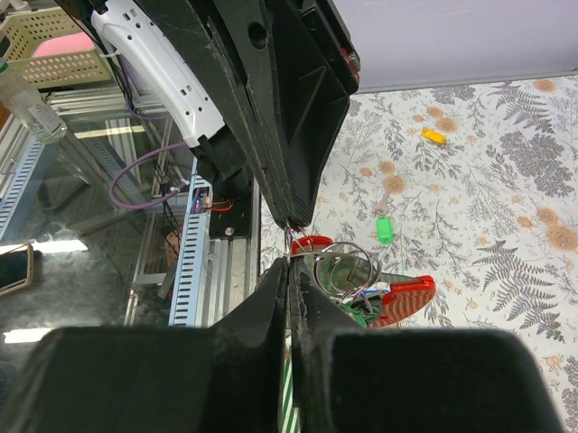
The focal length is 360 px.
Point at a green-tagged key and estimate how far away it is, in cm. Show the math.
Pixel: (384, 223)
Opposite edges: (385, 216), (385, 244)
Size in the image = 244 − 216 = 28 px
Physical size ≈ 4.6 cm
Distance from the camera = focal length × physical size ÷ size in the image = 360 × 4.6 ÷ 28 = 59.1 cm
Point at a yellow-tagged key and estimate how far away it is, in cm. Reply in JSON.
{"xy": [430, 134], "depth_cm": 66.3}
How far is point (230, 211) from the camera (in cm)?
60.3
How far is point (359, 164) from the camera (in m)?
0.644
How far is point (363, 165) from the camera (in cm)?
64.3
